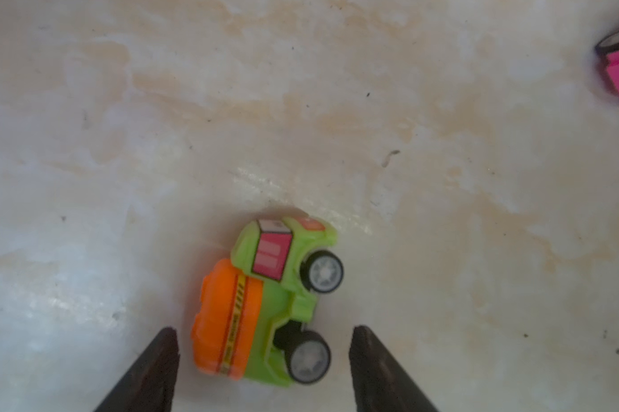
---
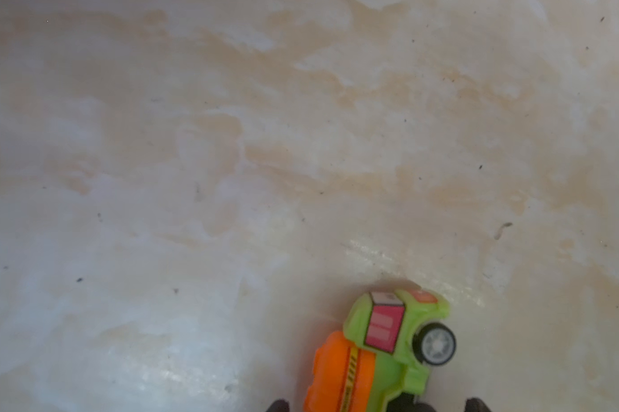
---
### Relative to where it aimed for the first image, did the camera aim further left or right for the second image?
left

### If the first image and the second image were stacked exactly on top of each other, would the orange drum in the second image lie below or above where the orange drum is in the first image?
below

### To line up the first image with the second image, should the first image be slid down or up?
down

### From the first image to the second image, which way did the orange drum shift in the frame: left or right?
right

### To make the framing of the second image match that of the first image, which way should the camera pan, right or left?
right

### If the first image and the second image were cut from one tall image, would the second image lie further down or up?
up

